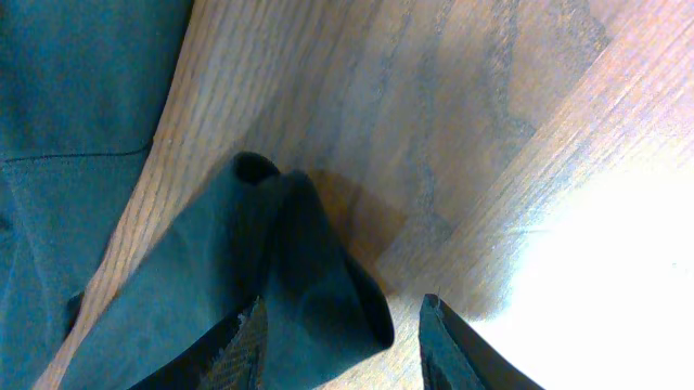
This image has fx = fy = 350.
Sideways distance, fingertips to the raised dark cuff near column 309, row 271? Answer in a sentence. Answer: The left/right gap between the gripper fingers and the raised dark cuff near column 309, row 271 measures 11 mm to the left.
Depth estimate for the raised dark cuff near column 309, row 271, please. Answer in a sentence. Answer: The raised dark cuff near column 309, row 271 is at a depth of 113 mm.
